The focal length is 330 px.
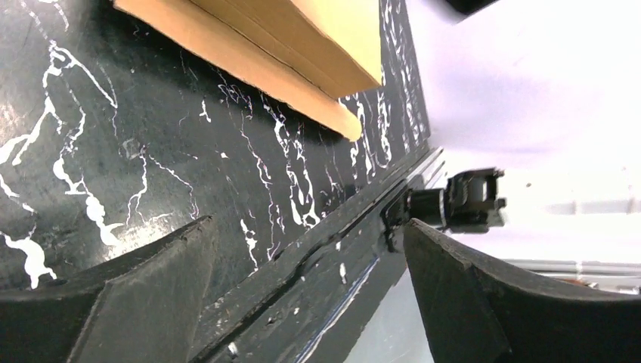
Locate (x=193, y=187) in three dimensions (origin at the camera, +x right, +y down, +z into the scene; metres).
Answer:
(-0.084, 0.002, 0.227)

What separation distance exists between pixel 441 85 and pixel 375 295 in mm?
511

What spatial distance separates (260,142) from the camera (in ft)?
0.940

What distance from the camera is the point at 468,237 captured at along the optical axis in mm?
799

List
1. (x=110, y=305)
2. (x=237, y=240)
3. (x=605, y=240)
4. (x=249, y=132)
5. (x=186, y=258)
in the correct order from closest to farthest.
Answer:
1. (x=110, y=305)
2. (x=186, y=258)
3. (x=237, y=240)
4. (x=249, y=132)
5. (x=605, y=240)

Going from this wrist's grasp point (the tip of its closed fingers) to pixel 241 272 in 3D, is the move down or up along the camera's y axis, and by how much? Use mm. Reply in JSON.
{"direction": "down", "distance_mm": 51}

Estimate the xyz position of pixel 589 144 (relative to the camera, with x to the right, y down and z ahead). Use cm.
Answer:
(53.1, -7.7, 62.3)

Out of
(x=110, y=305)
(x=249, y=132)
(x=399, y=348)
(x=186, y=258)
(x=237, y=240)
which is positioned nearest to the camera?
(x=110, y=305)

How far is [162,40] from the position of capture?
0.217m

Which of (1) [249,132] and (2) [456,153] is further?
(2) [456,153]

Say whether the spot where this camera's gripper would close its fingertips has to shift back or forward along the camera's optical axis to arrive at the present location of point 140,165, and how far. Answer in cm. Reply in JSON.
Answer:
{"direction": "forward", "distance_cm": 4.9}

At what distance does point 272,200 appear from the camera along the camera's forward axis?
0.959 feet

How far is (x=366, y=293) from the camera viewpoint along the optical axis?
415 mm

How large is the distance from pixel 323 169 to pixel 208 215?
16.1cm

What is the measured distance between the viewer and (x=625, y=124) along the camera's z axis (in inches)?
23.12

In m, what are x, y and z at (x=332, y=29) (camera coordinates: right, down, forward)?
(0.016, -0.135, 0.283)

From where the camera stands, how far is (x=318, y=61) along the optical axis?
0.991ft

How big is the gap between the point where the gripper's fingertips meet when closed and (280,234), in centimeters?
15.2

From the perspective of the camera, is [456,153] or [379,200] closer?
[379,200]

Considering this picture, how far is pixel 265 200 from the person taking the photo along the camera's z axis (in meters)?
0.285

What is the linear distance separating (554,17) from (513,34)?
66 mm

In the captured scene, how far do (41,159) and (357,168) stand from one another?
33.4 centimetres

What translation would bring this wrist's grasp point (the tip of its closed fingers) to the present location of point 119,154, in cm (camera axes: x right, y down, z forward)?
(-11.1, -3.5, 3.9)

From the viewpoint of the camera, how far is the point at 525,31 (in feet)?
2.027

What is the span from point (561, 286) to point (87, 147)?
21.1 centimetres

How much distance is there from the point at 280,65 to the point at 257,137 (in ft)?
0.231

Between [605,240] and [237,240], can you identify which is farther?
[605,240]
